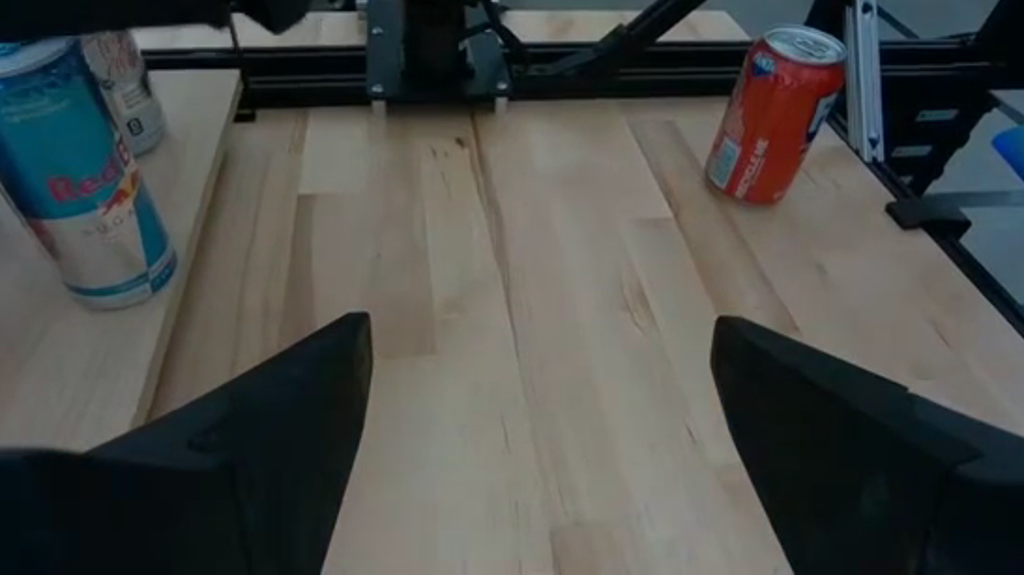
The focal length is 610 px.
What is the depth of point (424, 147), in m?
0.500
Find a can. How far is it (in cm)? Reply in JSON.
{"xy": [792, 70], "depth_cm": 39.3}
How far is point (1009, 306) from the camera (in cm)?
41.1
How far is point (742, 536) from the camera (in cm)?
29.3
